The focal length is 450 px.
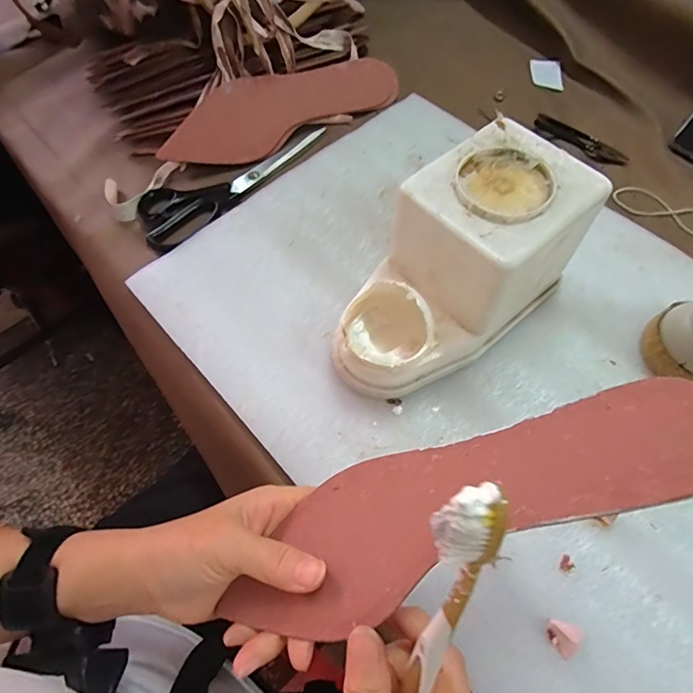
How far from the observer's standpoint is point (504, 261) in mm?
269

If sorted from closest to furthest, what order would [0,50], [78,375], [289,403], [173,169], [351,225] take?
[289,403]
[351,225]
[173,169]
[0,50]
[78,375]

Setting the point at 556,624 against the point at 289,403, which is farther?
the point at 289,403

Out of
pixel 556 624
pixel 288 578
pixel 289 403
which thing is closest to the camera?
pixel 288 578

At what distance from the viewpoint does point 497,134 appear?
1.051 feet

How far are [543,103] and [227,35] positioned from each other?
34.7 centimetres

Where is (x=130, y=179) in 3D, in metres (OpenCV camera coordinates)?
(-0.224, -0.173, 0.470)

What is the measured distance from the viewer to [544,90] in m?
0.519

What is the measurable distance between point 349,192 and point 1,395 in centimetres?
108.6

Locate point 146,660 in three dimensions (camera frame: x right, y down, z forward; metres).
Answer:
(-0.144, 0.226, 0.325)

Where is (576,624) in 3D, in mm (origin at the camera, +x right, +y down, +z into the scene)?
(143, 172, 281)

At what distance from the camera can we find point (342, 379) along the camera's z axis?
0.355 metres

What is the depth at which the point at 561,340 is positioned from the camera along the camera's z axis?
0.369 meters

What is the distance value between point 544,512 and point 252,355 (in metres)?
0.249

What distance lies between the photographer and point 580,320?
376 mm

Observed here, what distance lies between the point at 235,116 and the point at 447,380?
13.52 inches

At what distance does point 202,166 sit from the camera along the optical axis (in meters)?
0.468

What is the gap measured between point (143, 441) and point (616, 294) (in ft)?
3.359

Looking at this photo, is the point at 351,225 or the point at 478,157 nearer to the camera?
the point at 478,157

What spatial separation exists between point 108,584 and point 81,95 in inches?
20.53

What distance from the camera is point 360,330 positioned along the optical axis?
0.350 meters

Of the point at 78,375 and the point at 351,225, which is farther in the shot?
the point at 78,375

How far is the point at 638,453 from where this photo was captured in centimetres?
18.4
